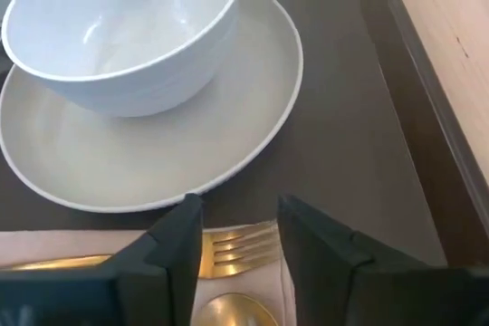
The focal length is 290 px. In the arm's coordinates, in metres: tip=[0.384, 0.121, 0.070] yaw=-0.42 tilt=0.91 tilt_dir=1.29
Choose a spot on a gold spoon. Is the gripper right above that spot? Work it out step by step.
Gold spoon: at (229, 311)
Spot straight below the gripper: (252, 253)
Error right in the image ≈ -0.014 m
Error up in the image ≈ -0.028 m
Image right, in the arm's axes = (cos(yaw), sin(yaw)) = (cos(-0.42), sin(-0.42)) = (0.913, -0.408)
Image up, in the arm's axes = (-sin(yaw), cos(yaw)) = (0.408, 0.913)
Move = error right * image right + error up * image up = -0.014 * (0.913, -0.408) + (-0.028) * (0.408, 0.913) = (-0.024, -0.020) m
New position = tip + move = (0.384, 0.121) + (-0.024, -0.020) = (0.360, 0.101) m
Length of the move = sqrt((-0.024)^2 + (-0.020)^2) = 0.031 m
Lined up (within 0.02 m)? 0.031 >= 0.02, so no
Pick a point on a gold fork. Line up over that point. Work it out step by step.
Gold fork: at (238, 249)
Spot straight below the gripper: (252, 253)
Error right in the image ≈ -0.008 m
Error up in the image ≈ 0.003 m
Image right, in the arm's axes = (cos(yaw), sin(yaw)) = (cos(-0.42), sin(-0.42)) = (0.913, -0.408)
Image up, in the arm's axes = (-sin(yaw), cos(yaw)) = (0.408, 0.913)
Move = error right * image right + error up * image up = -0.008 * (0.913, -0.408) + 0.003 * (0.408, 0.913) = (-0.006, 0.006) m
New position = tip + move = (0.384, 0.121) + (-0.006, 0.006) = (0.378, 0.127) m
Length of the move = sqrt((-0.006)^2 + 0.006^2) = 0.008 m
Lined up already (within 0.02 m)? 0.008 < 0.02, so yes
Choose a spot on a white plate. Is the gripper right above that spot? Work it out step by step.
White plate: at (153, 146)
Spot straight below the gripper: (252, 253)
Error right in the image ≈ -0.066 m
Error up in the image ≈ 0.078 m
Image right, in the arm's axes = (cos(yaw), sin(yaw)) = (cos(-0.42), sin(-0.42)) = (0.913, -0.408)
Image up, in the arm's axes = (-sin(yaw), cos(yaw)) = (0.408, 0.913)
Move = error right * image right + error up * image up = -0.066 * (0.913, -0.408) + 0.078 * (0.408, 0.913) = (-0.028, 0.098) m
New position = tip + move = (0.384, 0.121) + (-0.028, 0.098) = (0.356, 0.219) m
Length of the move = sqrt((-0.028)^2 + 0.098^2) = 0.102 m
Lined up (within 0.02 m)? 0.102 >= 0.02, so no
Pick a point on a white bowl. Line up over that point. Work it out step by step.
White bowl: at (120, 45)
Spot straight below the gripper: (252, 253)
Error right in the image ≈ -0.092 m
Error up in the image ≈ 0.157 m
Image right, in the arm's axes = (cos(yaw), sin(yaw)) = (cos(-0.42), sin(-0.42)) = (0.913, -0.408)
Image up, in the arm's axes = (-sin(yaw), cos(yaw)) = (0.408, 0.913)
Move = error right * image right + error up * image up = -0.092 * (0.913, -0.408) + 0.157 * (0.408, 0.913) = (-0.020, 0.181) m
New position = tip + move = (0.384, 0.121) + (-0.020, 0.181) = (0.364, 0.302) m
Length of the move = sqrt((-0.020)^2 + 0.181^2) = 0.182 m
Lined up already (within 0.02 m)? 0.182 >= 0.02, so no
